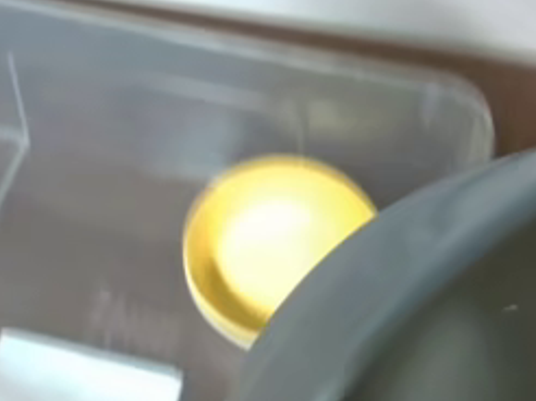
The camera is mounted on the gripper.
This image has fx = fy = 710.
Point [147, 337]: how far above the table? 0.0 cm
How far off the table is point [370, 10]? 2.8 cm
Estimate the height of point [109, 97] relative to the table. 6.7 cm
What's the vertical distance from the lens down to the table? 43.9 cm
